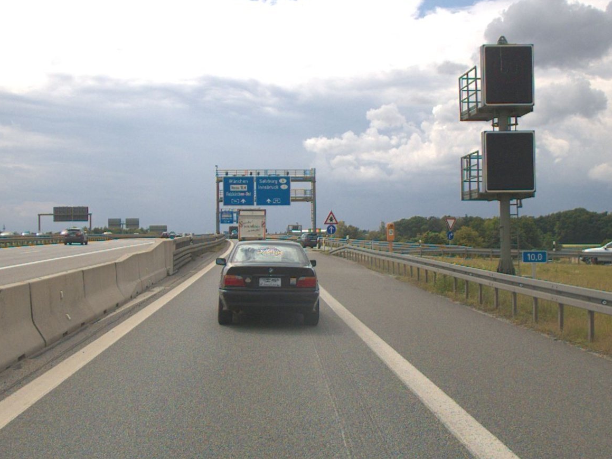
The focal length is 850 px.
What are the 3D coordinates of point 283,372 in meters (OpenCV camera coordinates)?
(-0.25, 1.48, 9.26)

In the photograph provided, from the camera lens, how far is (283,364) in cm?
991

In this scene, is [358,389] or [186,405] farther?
[358,389]

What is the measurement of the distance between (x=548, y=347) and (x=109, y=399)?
6.73 m

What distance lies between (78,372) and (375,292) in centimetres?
1353

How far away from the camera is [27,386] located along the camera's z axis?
26.8 feet

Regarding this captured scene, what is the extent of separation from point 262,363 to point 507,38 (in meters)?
16.8

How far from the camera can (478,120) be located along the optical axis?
84.2 feet

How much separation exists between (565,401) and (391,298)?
1213 cm

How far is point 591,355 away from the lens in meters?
11.2

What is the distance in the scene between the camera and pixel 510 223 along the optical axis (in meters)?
25.1

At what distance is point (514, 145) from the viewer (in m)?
23.5

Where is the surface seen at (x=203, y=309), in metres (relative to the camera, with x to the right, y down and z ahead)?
(-2.02, 1.50, 16.67)

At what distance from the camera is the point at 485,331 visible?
45.1 feet

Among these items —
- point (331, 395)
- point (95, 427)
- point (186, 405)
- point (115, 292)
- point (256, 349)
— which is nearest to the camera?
point (95, 427)

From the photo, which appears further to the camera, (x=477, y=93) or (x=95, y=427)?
(x=477, y=93)

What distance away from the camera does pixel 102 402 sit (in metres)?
7.49

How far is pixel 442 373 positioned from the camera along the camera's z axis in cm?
943

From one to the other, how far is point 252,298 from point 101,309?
3755 millimetres

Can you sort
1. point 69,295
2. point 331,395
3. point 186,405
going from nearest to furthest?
point 186,405, point 331,395, point 69,295

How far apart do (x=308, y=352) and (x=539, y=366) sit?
9.18 ft

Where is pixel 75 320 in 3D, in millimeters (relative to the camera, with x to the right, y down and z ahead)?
(-3498, 1317, 12849)

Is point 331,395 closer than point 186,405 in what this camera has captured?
No
